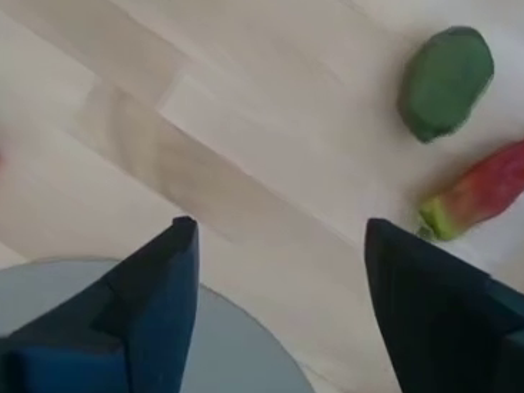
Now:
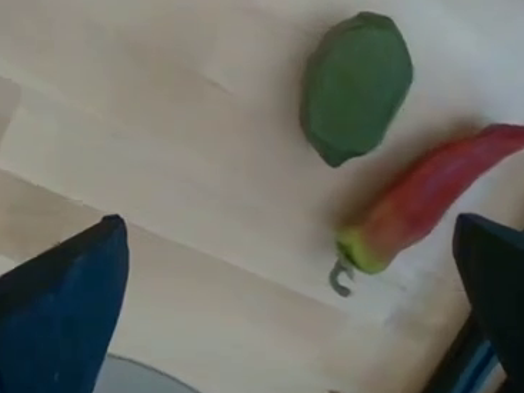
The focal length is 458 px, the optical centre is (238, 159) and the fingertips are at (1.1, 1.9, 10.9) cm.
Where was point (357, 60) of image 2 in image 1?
[449, 54]
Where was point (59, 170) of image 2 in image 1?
[204, 124]
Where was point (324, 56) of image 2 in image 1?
[423, 53]
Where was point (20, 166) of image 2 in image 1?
[176, 116]
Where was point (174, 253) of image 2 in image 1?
[282, 208]
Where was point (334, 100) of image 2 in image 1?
[429, 86]
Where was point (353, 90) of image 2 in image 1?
[444, 79]
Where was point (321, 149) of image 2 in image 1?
[414, 126]
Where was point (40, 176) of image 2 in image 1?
[189, 126]
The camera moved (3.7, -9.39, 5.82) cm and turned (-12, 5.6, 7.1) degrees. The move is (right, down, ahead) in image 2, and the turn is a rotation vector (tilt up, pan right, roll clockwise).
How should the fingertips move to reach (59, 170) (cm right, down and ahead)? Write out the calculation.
Same point in image 1: (204, 124)
Lens distortion: small
Without the rotation = (204, 124) rotated by (12, -5.6, -7.1) degrees = (146, 31)
Parallax in y = 31 - 170 = -139 px
Pixels from centre = 31 - 159 = -128 px
Depth = (focal length * move down - pixels from centre * move ahead) / parallax = (458 * (-9.39) - (-128) * 5.82) / (-139) = (-4300.62 - (-744.96)) / (-139) = -3555.66 / (-139) = 25.6 cm
Right of the camera = (x - centre x) * depth / focal length = (59 - 238) * 25.6 / 458 = -10.0 cm
Down from the camera = (y - centre y) * depth / focal length = (170 - 159) * 25.6 / 458 = 0.6 cm
From the fingertips = (right, down, depth) - fingertips = (-10.0, 0.6, 25.6) - (1.1, 1.9, 10.9) = (-11.1, -1.3, 14.7) cm
Is that point where the fingertips would close? no
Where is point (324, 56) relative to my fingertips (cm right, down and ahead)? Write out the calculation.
Same point in image 1: (423, 53)
Lens distortion: small
Without the rotation = (423, 53) rotated by (12, -5.6, -7.1) degrees = (364, -70)
Parallax in y = -70 - 56 = -126 px
Pixels from centre = -70 - 159 = -229 px
Depth = (focal length * move down - pixels from centre * move ahead) / parallax = (458 * (-9.39) - (-229) * 5.82) / (-126) = (-4300.62 - (-1332.78)) / (-126) = -2967.84 / (-126) = 23.6 cm
Right of the camera = (x - centre x) * depth / focal length = (324 - 238) * 23.6 / 458 = 4.4 cm
Down from the camera = (y - centre y) * depth / focal length = (56 - 159) * 23.6 / 458 = -5.3 cm
From the fingertips = (right, down, depth) - fingertips = (4.4, -5.3, 23.6) - (1.1, 1.9, 10.9) = (3.3, -7.2, 12.7) cm
Is that point where the fingertips would close? no
